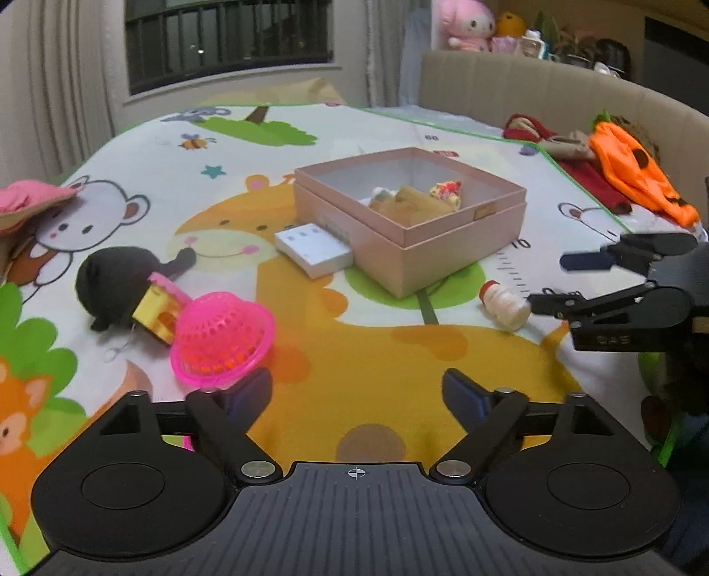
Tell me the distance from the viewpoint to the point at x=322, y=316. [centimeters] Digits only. 26.3
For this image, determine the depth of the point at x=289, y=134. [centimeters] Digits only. 68.2
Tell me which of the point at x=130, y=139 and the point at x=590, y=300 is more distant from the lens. point at x=130, y=139
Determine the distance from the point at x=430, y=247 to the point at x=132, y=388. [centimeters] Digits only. 26.3
